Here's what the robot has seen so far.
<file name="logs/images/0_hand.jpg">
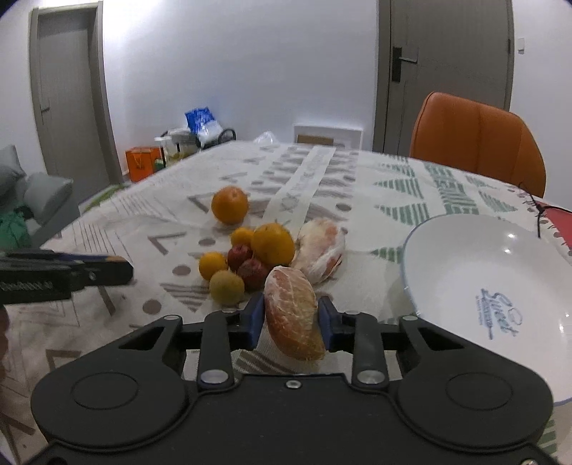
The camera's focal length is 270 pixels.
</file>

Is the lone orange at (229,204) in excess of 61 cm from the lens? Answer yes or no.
No
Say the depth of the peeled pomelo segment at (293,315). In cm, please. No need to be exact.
12
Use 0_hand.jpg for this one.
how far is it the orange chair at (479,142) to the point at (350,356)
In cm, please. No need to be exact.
78
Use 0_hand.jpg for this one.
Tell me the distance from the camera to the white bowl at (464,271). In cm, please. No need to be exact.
21
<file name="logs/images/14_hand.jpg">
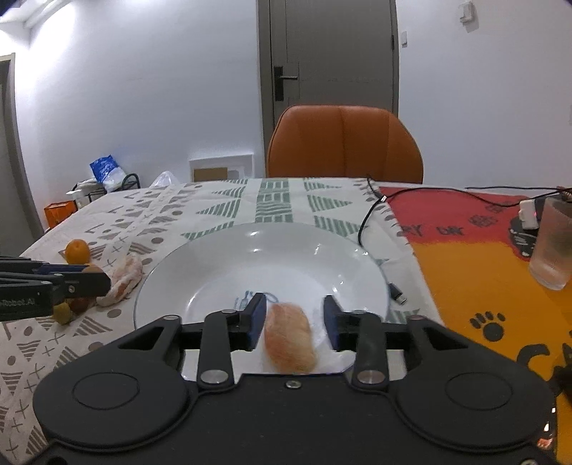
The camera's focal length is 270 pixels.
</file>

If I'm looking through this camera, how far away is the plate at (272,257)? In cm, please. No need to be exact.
28
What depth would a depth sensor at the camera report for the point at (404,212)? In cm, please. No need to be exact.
42
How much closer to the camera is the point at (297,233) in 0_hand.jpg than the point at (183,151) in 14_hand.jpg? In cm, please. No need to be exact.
141
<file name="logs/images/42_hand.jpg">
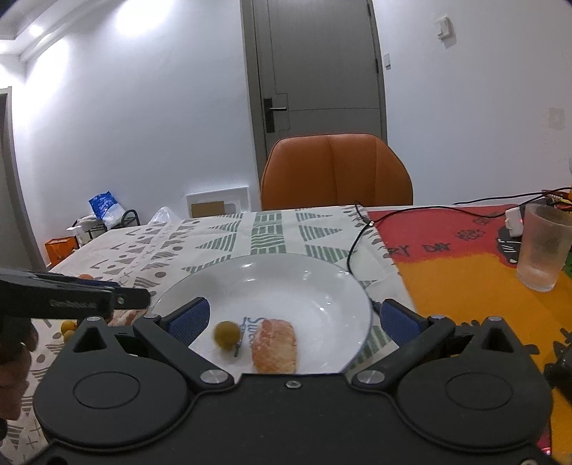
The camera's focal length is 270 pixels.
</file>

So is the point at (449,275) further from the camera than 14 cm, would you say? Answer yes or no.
Yes
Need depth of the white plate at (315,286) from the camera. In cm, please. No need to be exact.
28
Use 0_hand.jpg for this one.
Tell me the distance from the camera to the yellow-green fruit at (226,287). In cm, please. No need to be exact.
19
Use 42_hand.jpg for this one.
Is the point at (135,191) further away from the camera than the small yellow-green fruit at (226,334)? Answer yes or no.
Yes
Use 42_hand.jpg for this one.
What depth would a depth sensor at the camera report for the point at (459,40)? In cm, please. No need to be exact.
63
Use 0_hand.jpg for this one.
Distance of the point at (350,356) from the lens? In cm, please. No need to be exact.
15
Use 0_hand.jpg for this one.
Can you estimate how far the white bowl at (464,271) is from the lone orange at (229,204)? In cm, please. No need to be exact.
24
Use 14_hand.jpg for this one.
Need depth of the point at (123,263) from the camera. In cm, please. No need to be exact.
27
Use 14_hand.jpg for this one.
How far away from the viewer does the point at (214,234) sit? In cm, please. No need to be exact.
28
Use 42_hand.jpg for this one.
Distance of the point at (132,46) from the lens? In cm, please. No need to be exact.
133
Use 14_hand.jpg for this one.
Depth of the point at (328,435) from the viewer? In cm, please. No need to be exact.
4
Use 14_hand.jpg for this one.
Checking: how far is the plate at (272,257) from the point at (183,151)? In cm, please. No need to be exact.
170
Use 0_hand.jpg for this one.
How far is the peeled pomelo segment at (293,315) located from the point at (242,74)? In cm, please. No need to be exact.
193
